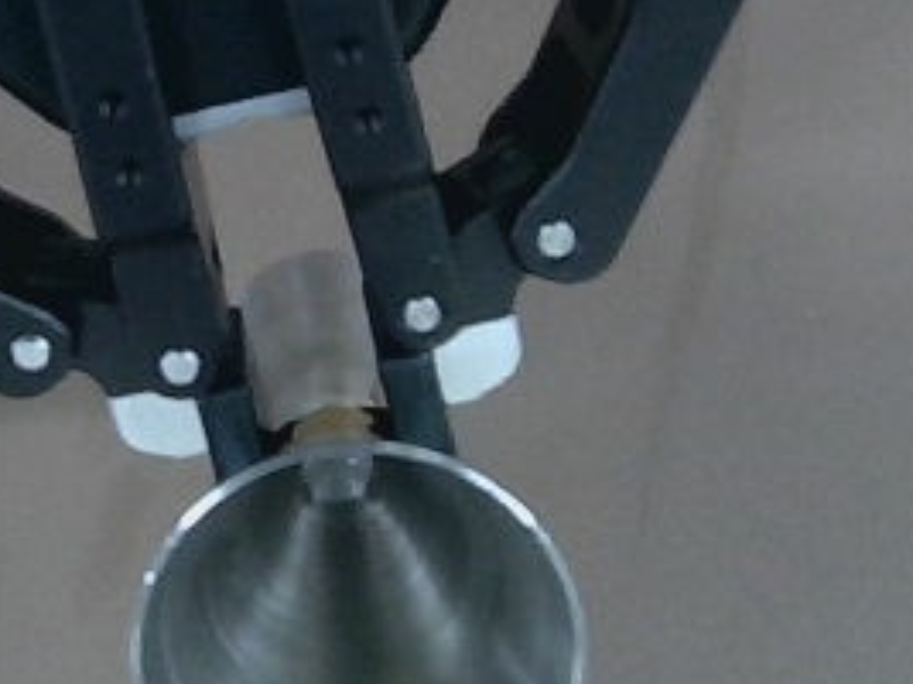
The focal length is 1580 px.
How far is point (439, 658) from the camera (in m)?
0.19
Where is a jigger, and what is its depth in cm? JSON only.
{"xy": [357, 600], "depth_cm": 19.6}
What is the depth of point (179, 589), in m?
0.18
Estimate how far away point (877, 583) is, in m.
0.35
